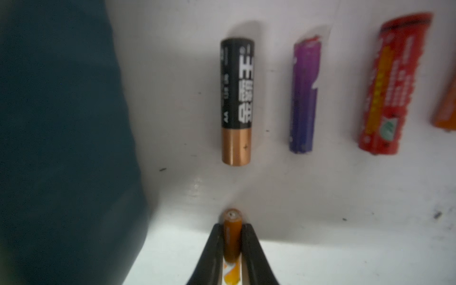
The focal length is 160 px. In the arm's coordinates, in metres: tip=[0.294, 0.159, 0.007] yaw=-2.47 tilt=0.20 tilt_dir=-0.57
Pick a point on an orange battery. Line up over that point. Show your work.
Orange battery: pixel (231, 237)
Going straight down, the gripper lands at: (229, 233)
Offset right in the picture ~ 0.001 m
Offset up in the picture ~ 0.007 m (measured parallel to the ground, though from here the point appears below the landing spot)
Picture right, in the arm's axes = (cos(yaw), sin(yaw)) = (cos(-2.47), sin(-2.47)) = (-0.783, -0.622)
Picture up, in the arm's axes = (-sin(yaw), cos(yaw)) = (0.622, -0.783)
Move = offset right * picture right + offset up * picture up = 0.001 * (-0.783, -0.622) + 0.007 * (0.622, -0.783) = (0.004, -0.006) m
Goal = tip + move = (0.294, 0.159) + (0.004, -0.006) = (0.298, 0.153) m
Distance to move = sqrt(0.004**2 + (-0.006)**2) = 0.007 m
Lined up before the move (within 0.02 m)? 0.007 < 0.02, so yes
